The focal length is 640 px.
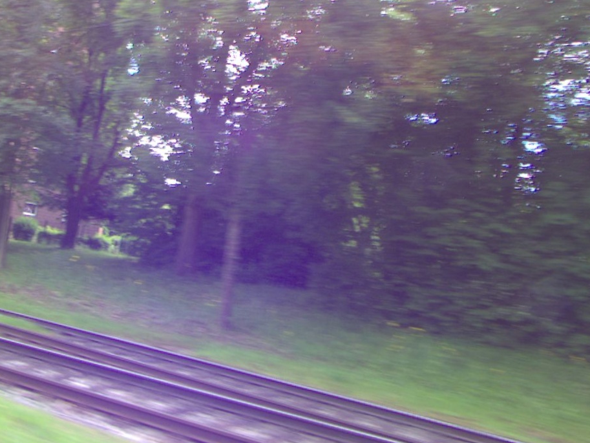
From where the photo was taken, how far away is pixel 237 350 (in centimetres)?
1263

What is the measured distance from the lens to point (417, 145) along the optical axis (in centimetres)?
1589

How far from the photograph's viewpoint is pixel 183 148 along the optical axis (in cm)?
1409

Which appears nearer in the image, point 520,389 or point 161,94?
point 520,389

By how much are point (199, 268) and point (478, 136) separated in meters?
11.7

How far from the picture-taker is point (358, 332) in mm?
15924

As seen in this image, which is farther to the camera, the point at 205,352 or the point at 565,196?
the point at 565,196

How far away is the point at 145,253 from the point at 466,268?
12365 mm

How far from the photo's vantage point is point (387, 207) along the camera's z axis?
17.6 m

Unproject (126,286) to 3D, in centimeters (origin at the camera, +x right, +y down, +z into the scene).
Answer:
(-506, 188, 1856)

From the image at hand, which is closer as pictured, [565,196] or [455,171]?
[565,196]

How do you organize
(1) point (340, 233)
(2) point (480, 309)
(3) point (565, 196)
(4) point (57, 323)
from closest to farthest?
1. (4) point (57, 323)
2. (3) point (565, 196)
3. (2) point (480, 309)
4. (1) point (340, 233)

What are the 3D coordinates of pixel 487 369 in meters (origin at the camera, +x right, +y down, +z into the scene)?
(3.66, 2.79, 13.32)

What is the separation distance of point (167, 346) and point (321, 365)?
315 cm

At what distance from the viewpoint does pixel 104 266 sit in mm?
22672

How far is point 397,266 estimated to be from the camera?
1665 cm

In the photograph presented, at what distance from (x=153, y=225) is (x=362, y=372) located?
1322cm

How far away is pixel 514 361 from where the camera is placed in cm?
1489

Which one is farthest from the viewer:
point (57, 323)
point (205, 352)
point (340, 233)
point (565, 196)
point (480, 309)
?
point (340, 233)

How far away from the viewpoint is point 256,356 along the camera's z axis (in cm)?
1200

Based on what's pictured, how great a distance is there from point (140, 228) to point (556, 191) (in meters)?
14.5

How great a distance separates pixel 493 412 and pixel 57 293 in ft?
36.0

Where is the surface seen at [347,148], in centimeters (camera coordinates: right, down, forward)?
(103, -145, 1366)
